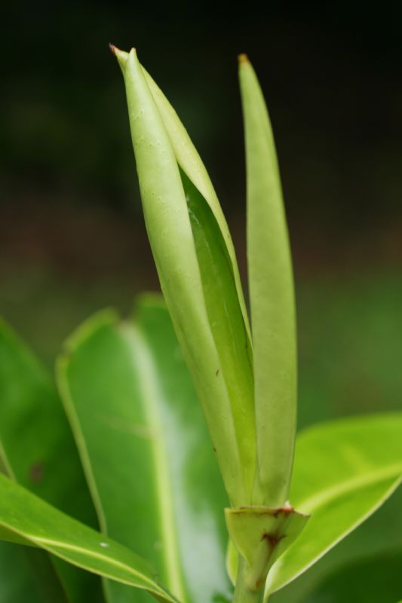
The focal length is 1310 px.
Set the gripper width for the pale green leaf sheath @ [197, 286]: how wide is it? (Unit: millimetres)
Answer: 14
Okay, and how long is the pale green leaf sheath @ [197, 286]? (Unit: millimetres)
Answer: 92
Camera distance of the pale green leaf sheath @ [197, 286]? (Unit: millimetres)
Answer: 255
